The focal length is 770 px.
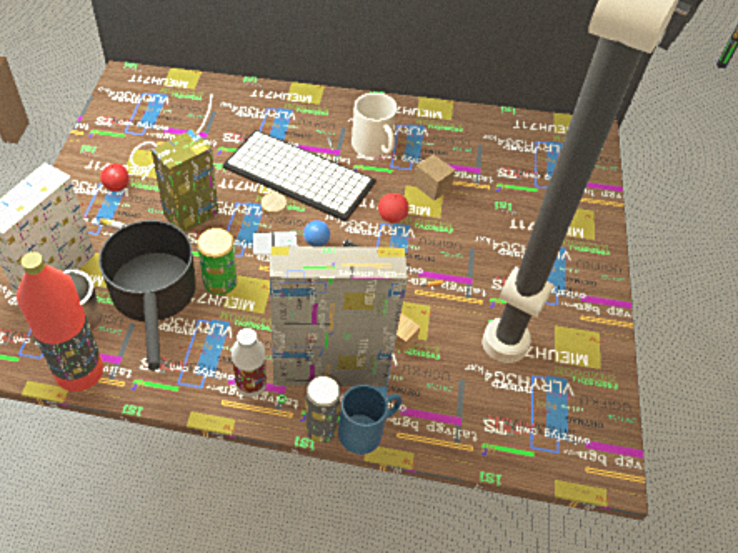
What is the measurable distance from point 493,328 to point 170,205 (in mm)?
648

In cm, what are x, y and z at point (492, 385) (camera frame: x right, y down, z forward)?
(20.8, 18.7, 136.1)

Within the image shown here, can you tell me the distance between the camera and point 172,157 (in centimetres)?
138.3

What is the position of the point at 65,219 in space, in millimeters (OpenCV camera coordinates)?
(-545, -105, 1333)

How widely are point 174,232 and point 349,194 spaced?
379mm

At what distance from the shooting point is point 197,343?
1.359 meters

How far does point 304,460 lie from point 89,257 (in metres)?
1.051

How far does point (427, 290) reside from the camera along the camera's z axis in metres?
1.475

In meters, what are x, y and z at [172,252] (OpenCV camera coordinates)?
(-0.382, -0.048, 1.465)

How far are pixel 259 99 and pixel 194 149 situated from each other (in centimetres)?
42.1

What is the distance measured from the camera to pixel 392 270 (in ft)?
3.622

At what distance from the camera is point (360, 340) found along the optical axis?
1.219 m

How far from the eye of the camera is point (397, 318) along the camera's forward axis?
117.5 cm

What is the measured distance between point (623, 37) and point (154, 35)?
124.4 centimetres

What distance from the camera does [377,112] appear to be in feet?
5.564

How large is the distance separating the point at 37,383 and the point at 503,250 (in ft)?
2.983

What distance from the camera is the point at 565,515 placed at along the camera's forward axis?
2.229 m

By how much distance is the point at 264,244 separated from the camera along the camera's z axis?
4.962ft
